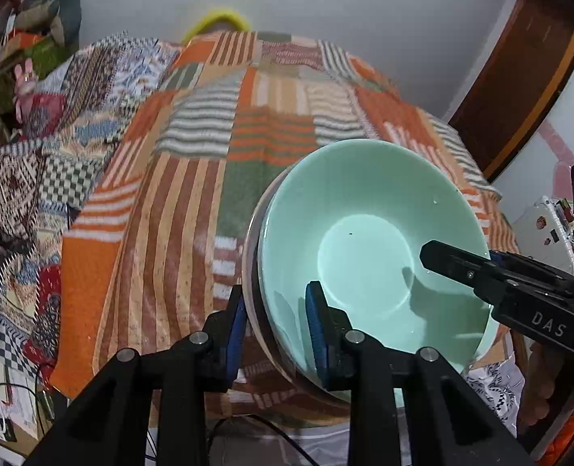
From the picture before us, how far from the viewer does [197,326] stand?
168 millimetres

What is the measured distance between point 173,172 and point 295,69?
0.442 meters

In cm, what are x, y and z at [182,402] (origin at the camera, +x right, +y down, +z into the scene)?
(-2.6, 4.3, 4.8)

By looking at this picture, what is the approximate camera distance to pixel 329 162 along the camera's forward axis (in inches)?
5.27

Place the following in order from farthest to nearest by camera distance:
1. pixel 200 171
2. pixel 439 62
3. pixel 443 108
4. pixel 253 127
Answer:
pixel 443 108 → pixel 439 62 → pixel 253 127 → pixel 200 171

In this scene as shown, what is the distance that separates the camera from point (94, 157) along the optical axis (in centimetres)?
38.3

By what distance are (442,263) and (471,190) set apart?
32.6 centimetres

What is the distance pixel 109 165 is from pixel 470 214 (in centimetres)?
45.3

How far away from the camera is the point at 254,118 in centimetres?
32.0

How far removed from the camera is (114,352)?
0.147 m

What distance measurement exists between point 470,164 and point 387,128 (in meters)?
0.221

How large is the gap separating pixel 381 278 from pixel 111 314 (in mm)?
219

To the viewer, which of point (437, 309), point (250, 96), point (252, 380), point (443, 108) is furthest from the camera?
point (443, 108)

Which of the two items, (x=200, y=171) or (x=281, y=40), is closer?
(x=200, y=171)

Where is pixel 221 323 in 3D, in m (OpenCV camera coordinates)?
(-0.024, 0.034, 0.087)

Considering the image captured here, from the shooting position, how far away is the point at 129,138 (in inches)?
13.60

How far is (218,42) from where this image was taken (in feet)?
1.858

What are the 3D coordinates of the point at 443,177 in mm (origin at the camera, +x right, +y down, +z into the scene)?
(104, -36, 138)

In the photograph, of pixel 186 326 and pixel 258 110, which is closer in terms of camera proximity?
pixel 186 326

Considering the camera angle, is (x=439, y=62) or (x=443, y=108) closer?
(x=439, y=62)

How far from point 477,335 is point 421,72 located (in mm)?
2172

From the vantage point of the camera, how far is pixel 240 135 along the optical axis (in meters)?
0.297

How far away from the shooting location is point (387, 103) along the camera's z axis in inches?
16.37
